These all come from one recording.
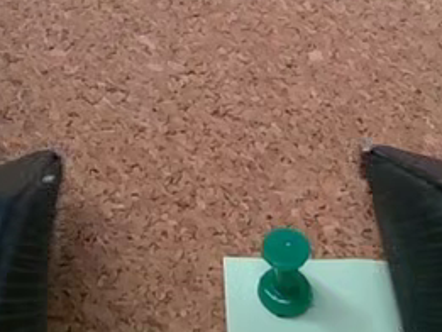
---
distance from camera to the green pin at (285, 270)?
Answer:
9.5 centimetres.
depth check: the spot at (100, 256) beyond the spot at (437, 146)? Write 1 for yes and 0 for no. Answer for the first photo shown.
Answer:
0
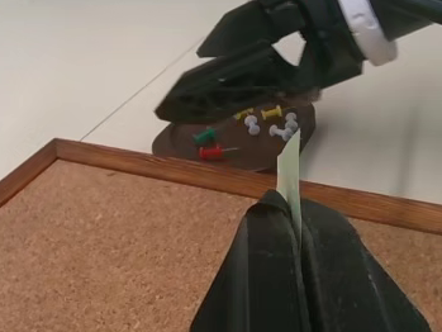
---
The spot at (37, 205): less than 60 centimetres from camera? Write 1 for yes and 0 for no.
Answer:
1
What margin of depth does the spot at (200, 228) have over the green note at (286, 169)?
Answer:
13.0 centimetres.
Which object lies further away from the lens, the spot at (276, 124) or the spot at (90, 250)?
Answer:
The spot at (276, 124).
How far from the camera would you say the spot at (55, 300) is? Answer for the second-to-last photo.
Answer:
10.1 centimetres.
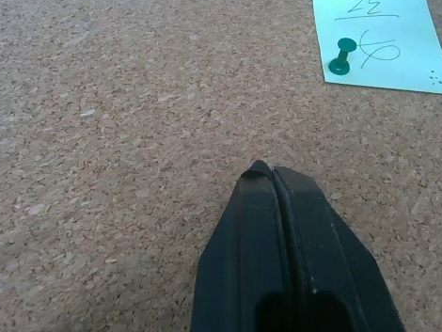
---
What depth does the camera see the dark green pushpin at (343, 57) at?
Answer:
13.1 centimetres.
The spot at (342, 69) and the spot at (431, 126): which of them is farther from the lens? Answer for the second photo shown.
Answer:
The spot at (431, 126).
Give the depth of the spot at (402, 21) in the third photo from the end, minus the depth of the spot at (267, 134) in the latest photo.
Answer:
3.4 centimetres.
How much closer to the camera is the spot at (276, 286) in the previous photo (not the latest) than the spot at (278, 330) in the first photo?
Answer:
3.5 centimetres.
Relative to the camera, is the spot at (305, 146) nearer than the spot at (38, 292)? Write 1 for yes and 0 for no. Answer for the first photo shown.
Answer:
0
